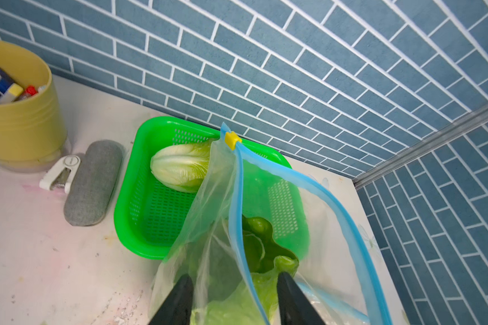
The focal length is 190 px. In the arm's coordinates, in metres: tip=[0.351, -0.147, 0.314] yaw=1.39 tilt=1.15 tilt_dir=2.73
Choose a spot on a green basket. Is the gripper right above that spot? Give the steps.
Green basket: pixel (124, 206)
Going straight down, the gripper lands at: (150, 303)
Gap right in the image ≈ -0.075 m
Gap up in the image ≈ 0.109 m
Image right, in the arm's axes = (cos(yaw), sin(yaw)) = (cos(1.39), sin(1.39)) = (0.180, 0.984)
Image up, in the arm's axes = (-sin(yaw), cos(yaw)) = (-0.984, 0.180)
Move = gap right * image right + gap up * image up = -0.075 * (0.180, 0.984) + 0.109 * (-0.984, 0.180) = (-0.121, -0.054) m
Target = tip + move = (0.351, -0.147) + (-0.121, -0.054) = (0.230, -0.201) m
Distance to move = sqrt((-0.121)^2 + (-0.054)^2) = 0.133 m
Lined up (within 0.02 m)? 0.133 >= 0.02, so no
